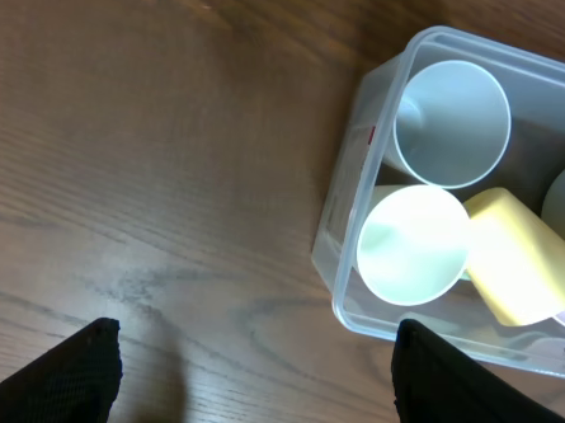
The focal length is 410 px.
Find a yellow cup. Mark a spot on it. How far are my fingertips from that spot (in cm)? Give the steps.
Where the fingertips would meet: pixel (249, 341), depth ≈ 9.5 cm
Yellow cup: pixel (528, 271), depth ≈ 27.9 cm
Ahead = object depth − fingertip depth = 27.9 − 9.5 = 18.4 cm
Right of the fingertips ≈ 18.9 cm
Down from the fingertips ≈ 1.8 cm
Distance = √(ahead² + right² + down²) = √(18.4² + 18.9² + 1.8²) = 26.4 cm
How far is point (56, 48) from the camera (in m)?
0.30
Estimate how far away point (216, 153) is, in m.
0.32
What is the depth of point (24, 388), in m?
0.06
